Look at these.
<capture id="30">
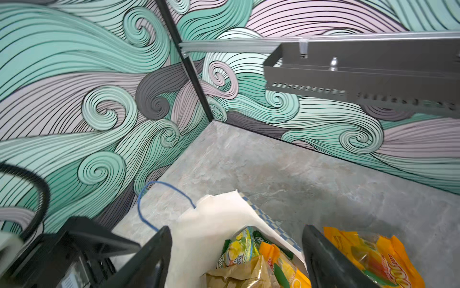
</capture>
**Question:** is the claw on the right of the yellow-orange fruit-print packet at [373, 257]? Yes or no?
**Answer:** No

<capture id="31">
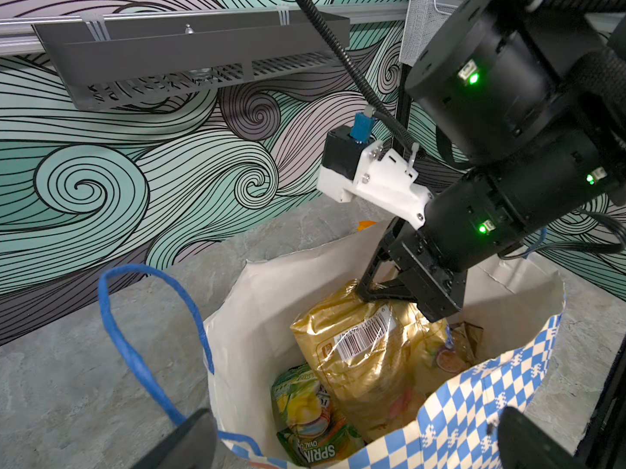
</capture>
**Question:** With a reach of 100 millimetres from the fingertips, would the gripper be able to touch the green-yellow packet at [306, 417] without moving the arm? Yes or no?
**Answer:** No

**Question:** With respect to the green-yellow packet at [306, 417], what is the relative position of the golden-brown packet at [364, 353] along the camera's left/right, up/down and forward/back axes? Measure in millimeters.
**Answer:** 65 millimetres to the right, then 89 millimetres up, then 65 millimetres back

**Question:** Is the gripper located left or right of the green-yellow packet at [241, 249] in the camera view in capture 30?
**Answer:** Left

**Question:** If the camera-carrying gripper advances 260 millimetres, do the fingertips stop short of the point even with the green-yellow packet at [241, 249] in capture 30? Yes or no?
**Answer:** No

